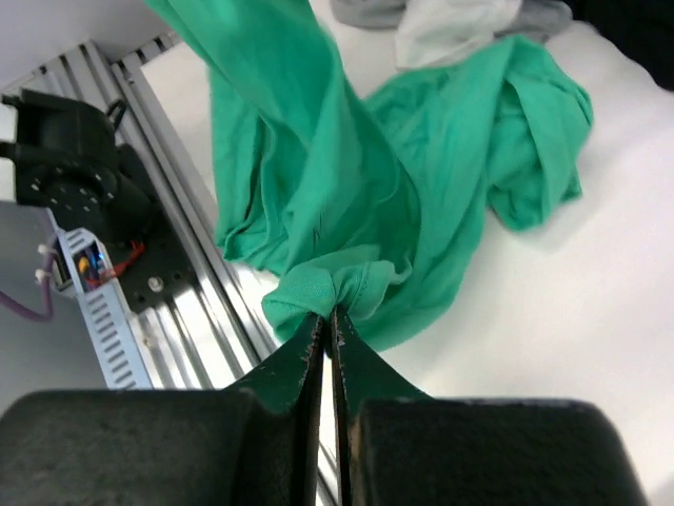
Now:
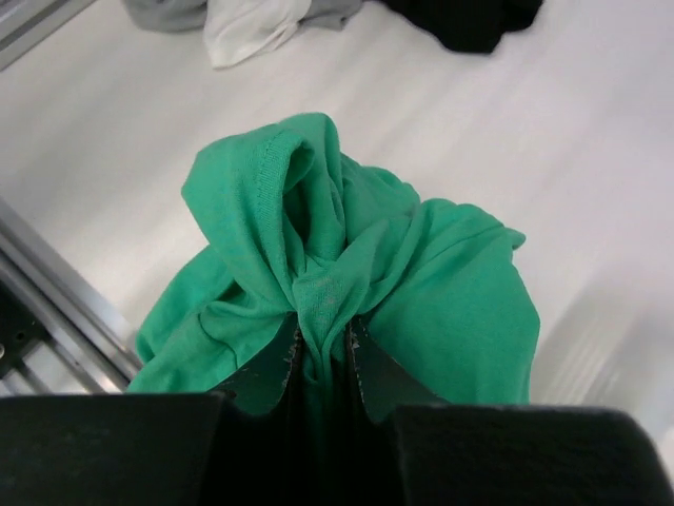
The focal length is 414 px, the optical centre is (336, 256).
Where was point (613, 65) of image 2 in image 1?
out of view
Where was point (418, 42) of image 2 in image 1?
[627, 73]
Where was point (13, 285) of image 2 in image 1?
[179, 229]
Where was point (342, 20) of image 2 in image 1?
[543, 38]
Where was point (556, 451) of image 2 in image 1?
on the gripper
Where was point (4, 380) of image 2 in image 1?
[156, 308]
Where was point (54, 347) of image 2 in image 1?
[199, 293]
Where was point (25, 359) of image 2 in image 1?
[175, 297]
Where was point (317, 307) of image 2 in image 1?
moved
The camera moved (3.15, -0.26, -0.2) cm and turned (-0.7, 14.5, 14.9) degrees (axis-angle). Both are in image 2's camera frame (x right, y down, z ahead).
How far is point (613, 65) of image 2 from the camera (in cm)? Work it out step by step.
Match in image 1: out of view, so can't triangulate
Depth ≈ 43.3 cm
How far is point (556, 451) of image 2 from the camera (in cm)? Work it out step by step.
Match in image 1: it moves with the camera, so can't triangulate
Depth ≈ 3.1 cm
